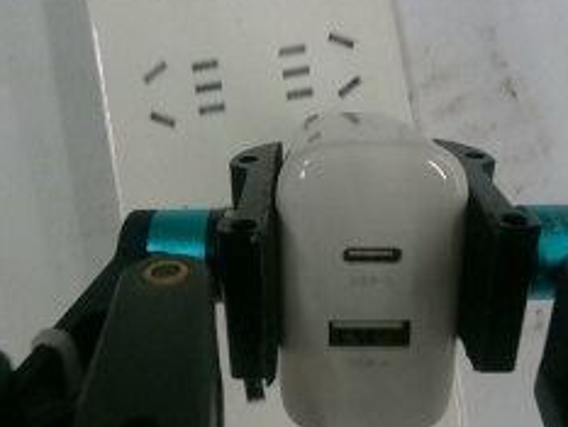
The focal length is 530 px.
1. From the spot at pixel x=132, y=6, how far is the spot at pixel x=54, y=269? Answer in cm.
They're about 8.9cm apart.
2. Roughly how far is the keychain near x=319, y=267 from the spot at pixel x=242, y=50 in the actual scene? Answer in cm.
I can't answer that: there isn't a keychain in the photo.
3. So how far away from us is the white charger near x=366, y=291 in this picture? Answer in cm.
The depth is 9.4cm.
